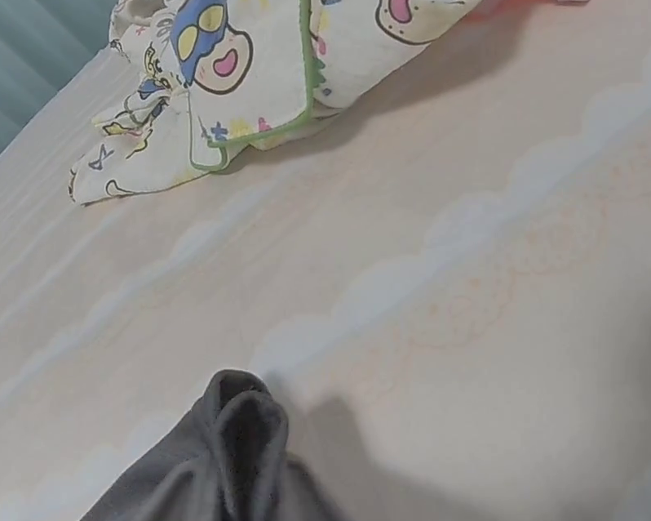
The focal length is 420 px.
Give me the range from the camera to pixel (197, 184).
I'd estimate 20.0 centimeters.
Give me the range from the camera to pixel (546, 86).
I'd estimate 12.7 centimeters.
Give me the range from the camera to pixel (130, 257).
I'd estimate 19.5 centimeters.
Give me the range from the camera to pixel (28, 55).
I'd estimate 108.5 centimeters.
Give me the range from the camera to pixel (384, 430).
I'd estimate 9.5 centimeters.
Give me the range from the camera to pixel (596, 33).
I'd estimate 12.8 centimeters.
